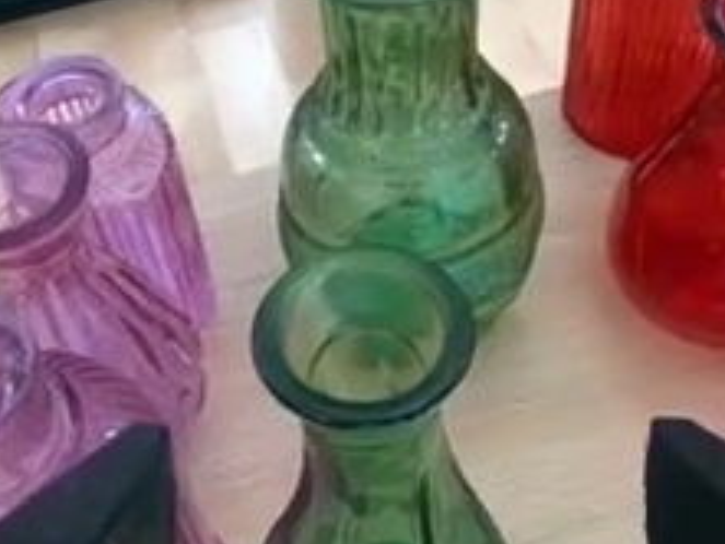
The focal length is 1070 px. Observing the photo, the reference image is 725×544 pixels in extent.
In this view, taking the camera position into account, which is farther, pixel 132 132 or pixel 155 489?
pixel 132 132

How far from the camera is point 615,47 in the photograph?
1.113 feet

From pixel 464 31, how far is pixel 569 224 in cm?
13.2

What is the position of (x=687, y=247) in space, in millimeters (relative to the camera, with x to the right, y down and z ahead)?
(89, -7, 298)

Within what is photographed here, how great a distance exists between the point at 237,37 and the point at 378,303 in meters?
0.496

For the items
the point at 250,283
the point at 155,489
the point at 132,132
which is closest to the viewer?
the point at 155,489

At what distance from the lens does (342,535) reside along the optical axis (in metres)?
0.216

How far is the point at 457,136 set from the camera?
249 millimetres

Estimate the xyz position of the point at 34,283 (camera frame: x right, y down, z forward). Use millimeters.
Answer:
(-68, 2, 216)

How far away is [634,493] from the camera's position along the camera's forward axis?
296 millimetres

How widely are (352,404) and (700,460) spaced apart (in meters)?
0.083

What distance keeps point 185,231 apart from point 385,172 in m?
0.076

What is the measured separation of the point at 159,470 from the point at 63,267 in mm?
134

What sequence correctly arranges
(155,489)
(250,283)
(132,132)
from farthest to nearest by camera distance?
(250,283) > (132,132) > (155,489)

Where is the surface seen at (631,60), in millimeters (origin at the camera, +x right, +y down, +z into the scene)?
(83, -66, 339)

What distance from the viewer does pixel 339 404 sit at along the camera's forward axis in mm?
174

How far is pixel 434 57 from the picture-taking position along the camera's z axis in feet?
0.772

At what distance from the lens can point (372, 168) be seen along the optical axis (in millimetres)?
249

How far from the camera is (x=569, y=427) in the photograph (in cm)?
30.9

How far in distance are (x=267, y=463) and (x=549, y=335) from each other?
95mm

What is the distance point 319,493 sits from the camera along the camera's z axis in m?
0.211
